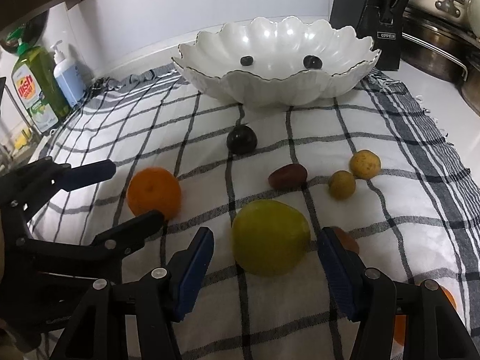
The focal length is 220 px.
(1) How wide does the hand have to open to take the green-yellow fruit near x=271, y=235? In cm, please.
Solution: 4.4
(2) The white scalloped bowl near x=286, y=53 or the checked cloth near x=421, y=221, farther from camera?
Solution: white scalloped bowl
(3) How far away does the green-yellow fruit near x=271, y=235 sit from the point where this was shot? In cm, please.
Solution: 11.0
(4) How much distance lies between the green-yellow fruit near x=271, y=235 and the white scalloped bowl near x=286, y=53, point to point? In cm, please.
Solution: 33.9
